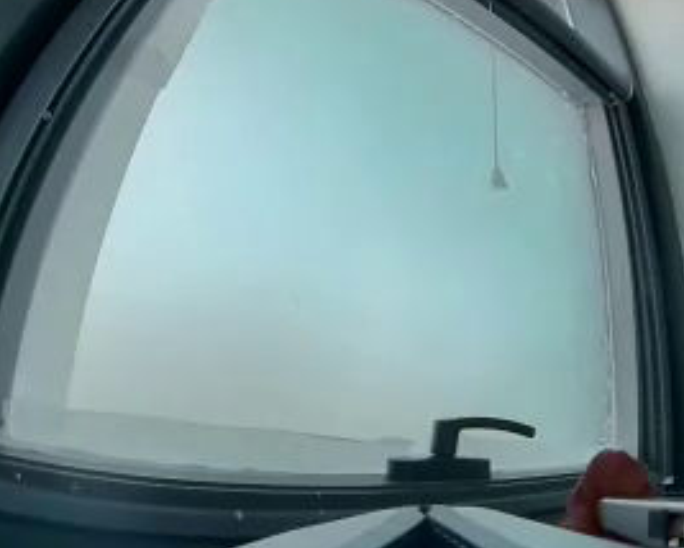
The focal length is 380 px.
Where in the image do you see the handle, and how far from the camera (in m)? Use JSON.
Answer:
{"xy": [449, 439], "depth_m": 0.348}

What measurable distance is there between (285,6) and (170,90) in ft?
0.70

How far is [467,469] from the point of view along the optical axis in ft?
1.11

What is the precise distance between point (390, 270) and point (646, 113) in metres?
0.72

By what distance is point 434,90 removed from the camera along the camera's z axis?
540mm

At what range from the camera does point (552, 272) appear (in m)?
0.54

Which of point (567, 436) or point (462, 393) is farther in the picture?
point (567, 436)

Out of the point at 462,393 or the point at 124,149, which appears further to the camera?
the point at 462,393

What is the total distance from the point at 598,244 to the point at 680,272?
0.16m

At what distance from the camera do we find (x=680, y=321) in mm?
494

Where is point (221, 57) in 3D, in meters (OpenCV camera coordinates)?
(-0.139, -0.243, 0.417)

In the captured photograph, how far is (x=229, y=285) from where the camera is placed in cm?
35.1

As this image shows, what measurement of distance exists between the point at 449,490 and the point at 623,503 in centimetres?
15.4

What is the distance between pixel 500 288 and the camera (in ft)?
1.59

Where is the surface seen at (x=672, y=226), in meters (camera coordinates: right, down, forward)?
(0.594, -0.107, 0.558)

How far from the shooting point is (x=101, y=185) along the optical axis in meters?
0.33

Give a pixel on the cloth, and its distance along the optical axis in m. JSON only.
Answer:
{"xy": [610, 480], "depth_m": 0.228}

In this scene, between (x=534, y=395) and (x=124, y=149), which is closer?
(x=124, y=149)

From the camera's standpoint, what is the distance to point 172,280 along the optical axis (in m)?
0.33
